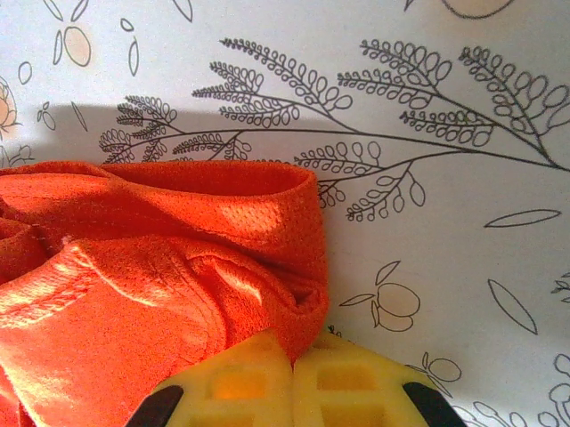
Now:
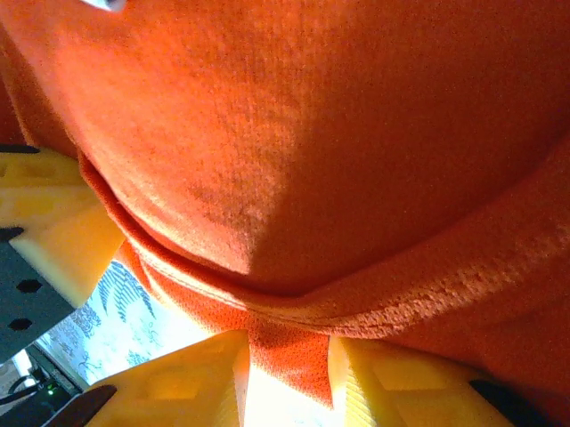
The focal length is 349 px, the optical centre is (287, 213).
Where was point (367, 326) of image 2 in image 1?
moved
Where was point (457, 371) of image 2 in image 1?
on the gripper
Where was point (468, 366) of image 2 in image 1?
on the gripper
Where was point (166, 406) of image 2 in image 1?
on the gripper
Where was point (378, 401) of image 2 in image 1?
on the gripper
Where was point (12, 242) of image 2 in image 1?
out of view
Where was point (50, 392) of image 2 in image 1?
out of view
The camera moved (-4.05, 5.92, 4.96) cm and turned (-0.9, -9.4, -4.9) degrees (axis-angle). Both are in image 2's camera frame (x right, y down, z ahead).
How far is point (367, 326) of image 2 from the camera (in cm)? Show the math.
In image 1: it moved, so can't triangulate
Estimated depth: about 7.7 cm
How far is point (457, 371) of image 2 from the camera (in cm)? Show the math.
In image 1: it moves with the camera, so can't triangulate
Estimated depth: about 6.6 cm
